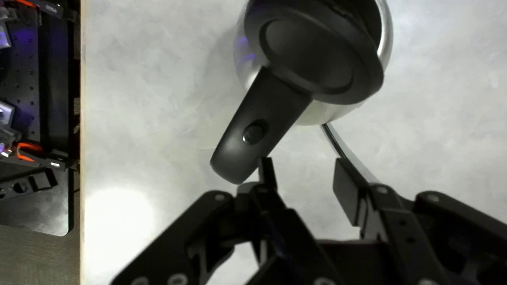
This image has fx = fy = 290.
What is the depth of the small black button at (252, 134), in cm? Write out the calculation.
Real size: about 1.7 cm
Edge pixels: (245, 142), (261, 126)
Apparent size = sqrt((261 - 245)^2 + (142 - 126)^2) = 23 px
Distance from the camera = focal length * real size / apparent size = 290 * 1.7 / 23 = 21.4 cm
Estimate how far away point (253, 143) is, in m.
0.209
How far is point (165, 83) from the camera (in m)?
0.436
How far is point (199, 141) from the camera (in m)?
0.450
